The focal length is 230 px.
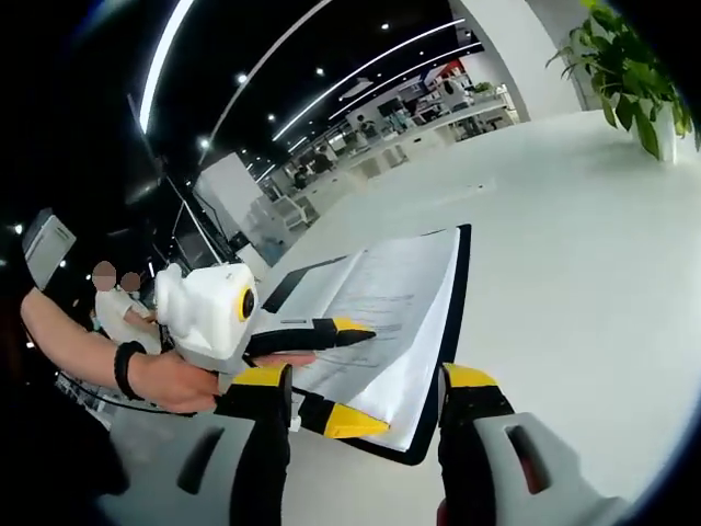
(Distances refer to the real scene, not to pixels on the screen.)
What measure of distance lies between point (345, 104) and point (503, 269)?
5.89m

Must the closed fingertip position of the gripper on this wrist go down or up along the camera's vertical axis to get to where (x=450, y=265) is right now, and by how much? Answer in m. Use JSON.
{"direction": "up", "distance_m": 0.064}

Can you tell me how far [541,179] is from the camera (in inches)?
11.54

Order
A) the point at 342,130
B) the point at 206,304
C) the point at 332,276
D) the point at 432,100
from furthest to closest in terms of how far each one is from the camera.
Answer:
1. the point at 342,130
2. the point at 432,100
3. the point at 332,276
4. the point at 206,304

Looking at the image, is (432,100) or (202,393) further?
(432,100)

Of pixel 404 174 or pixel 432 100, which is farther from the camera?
pixel 432 100

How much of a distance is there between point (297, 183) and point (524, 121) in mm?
4355

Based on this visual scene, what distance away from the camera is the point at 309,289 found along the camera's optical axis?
45.4cm

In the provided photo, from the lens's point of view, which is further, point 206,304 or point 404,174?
point 404,174

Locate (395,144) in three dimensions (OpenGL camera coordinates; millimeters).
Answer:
(392, 1320, -2198)

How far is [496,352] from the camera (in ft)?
0.51

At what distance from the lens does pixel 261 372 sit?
92 millimetres

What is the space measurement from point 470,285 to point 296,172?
5165mm

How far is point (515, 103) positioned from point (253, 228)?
4.65m

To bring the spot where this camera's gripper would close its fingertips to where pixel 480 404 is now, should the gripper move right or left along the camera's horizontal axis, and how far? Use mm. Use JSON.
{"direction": "right", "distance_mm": 38}

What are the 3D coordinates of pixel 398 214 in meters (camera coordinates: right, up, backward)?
(0.089, 0.123, -0.516)

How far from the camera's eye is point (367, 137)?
4.82 metres

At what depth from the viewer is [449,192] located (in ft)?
1.51

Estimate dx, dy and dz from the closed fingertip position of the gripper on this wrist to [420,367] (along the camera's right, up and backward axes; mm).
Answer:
(48, -23, -53)

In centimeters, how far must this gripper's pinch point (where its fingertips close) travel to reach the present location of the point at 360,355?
11.0

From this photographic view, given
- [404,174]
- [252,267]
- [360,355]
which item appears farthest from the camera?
[252,267]

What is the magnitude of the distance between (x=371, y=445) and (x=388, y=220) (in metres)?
0.45

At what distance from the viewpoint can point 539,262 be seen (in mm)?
191

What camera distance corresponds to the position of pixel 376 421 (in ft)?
0.47

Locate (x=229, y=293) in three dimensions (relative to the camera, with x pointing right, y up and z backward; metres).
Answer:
(-0.084, -0.016, -0.133)

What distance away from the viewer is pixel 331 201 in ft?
9.29
